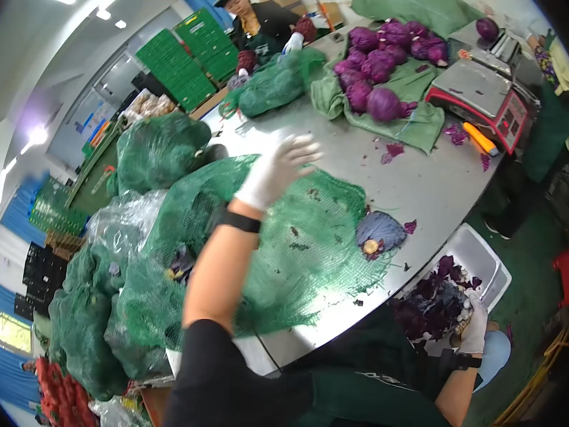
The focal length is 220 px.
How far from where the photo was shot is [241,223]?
0.326 metres

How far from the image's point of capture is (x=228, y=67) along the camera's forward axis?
1963 mm

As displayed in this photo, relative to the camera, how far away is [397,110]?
0.521 meters

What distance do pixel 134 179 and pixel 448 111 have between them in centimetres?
116.8

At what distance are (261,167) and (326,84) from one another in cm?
52.6

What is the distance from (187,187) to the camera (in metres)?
0.648

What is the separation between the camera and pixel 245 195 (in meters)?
0.332

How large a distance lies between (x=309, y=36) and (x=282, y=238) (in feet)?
3.815

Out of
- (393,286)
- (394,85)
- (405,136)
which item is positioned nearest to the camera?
(393,286)

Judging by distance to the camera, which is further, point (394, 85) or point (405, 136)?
point (394, 85)

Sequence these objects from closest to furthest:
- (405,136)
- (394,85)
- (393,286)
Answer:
(393,286)
(405,136)
(394,85)

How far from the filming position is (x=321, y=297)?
436mm

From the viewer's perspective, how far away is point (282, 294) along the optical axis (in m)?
0.469

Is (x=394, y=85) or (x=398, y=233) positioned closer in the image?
(x=398, y=233)

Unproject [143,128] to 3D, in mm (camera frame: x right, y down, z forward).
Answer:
(-540, -328, 667)

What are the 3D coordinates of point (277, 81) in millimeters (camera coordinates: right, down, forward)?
(-22, -543, 781)

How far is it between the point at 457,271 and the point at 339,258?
101.8cm

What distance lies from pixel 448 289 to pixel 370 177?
89.2 cm

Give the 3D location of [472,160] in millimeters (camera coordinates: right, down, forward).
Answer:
(506, -136, 410)

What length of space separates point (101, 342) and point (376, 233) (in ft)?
3.750

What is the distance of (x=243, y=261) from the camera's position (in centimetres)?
32.9

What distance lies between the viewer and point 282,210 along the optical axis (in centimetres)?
59.5
